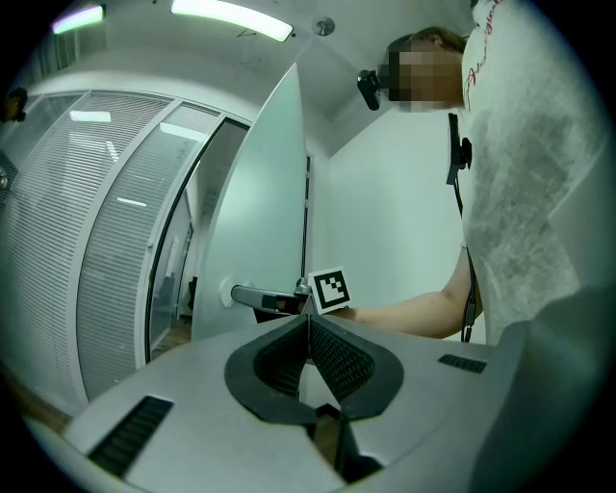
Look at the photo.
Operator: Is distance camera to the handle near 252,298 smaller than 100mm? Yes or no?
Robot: no
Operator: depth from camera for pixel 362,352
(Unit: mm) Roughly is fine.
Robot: 59
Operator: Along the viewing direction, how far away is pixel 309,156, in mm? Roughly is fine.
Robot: 1272
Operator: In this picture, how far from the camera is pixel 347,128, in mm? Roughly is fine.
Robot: 1585
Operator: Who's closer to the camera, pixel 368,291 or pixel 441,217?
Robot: pixel 441,217
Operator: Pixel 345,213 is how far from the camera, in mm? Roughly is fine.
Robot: 1116
